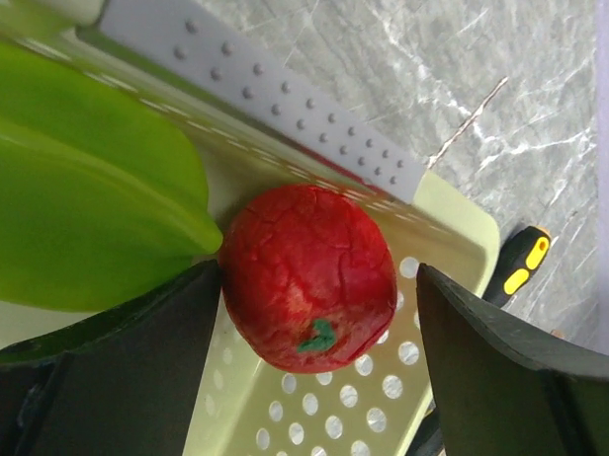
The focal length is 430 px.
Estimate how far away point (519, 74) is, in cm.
28.2
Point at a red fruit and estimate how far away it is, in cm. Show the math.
Pixel: (305, 256)
Opposite edges: (294, 185), (322, 371)
Span in the image = √((322 − 294)² + (371 − 185)²) = 188 px
Real span ≈ 5.9 cm
Distance from the camera = focal length × real span ÷ span in the image = 430 × 5.9 ÷ 188 = 13.5 cm
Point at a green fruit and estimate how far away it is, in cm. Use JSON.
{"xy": [63, 219], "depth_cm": 9.3}
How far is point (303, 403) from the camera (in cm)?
18.5
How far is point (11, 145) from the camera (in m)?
0.08
